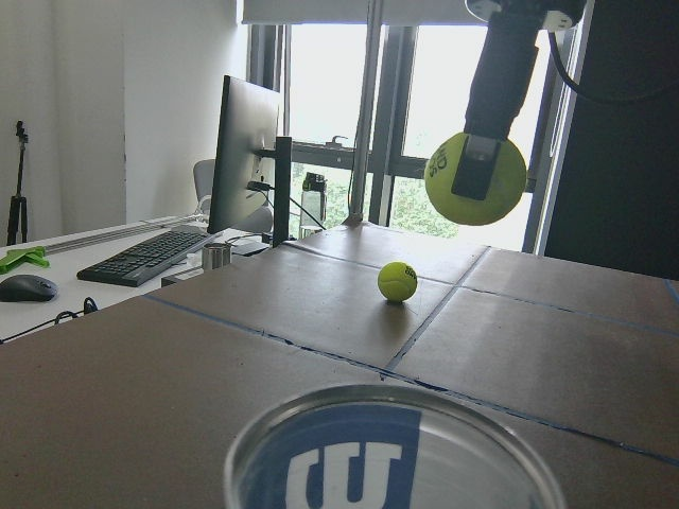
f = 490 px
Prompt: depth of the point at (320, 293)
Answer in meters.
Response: about 0.842 meters

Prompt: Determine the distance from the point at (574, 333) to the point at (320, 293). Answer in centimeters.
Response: about 40.9 centimeters

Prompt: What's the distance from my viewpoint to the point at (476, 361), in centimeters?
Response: about 64.5 centimeters

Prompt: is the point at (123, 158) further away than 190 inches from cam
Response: no

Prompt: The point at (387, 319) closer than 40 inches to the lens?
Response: yes

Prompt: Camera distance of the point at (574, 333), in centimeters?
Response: about 77.1 centimeters

